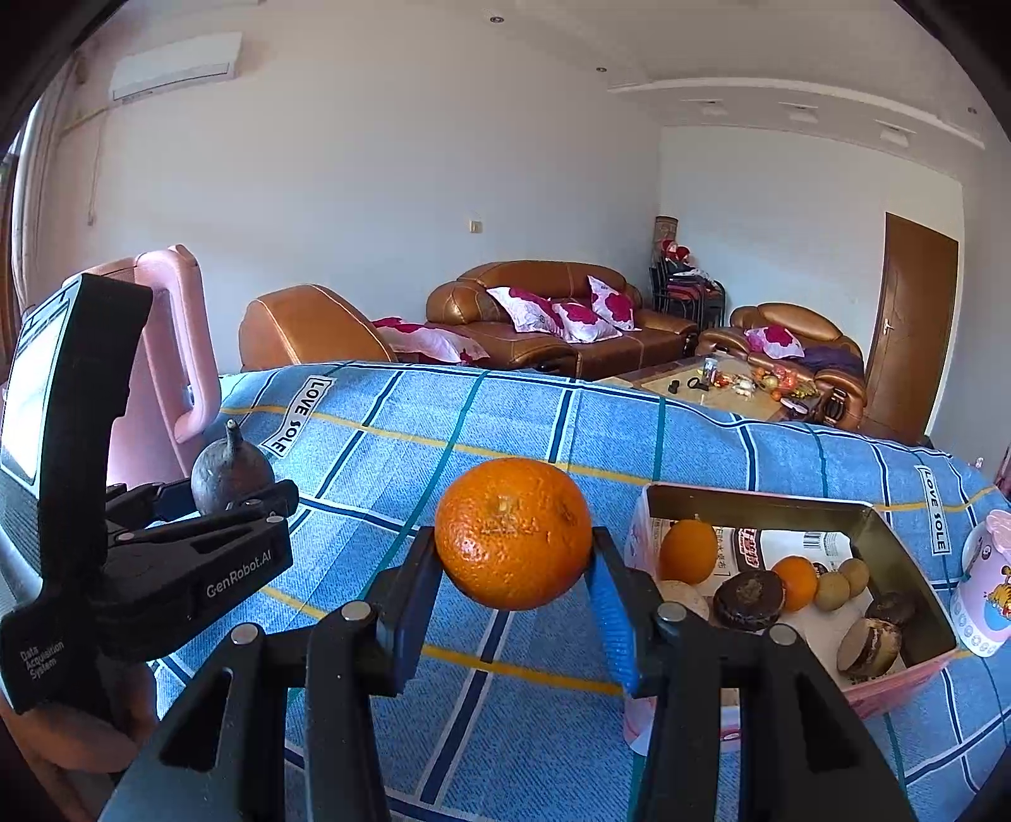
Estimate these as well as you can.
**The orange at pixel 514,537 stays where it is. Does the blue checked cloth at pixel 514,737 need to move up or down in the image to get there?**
up

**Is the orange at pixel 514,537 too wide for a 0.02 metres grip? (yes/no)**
yes

